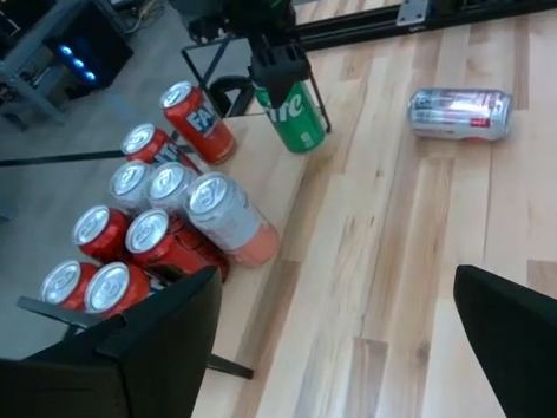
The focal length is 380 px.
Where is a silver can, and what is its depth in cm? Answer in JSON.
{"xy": [458, 113], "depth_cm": 48.8}
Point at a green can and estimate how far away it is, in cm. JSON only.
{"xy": [295, 117], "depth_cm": 51.9}
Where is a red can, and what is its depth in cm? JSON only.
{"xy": [194, 118], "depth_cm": 54.7}
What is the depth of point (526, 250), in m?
0.418
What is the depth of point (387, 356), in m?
0.414
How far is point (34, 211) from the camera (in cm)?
241.3
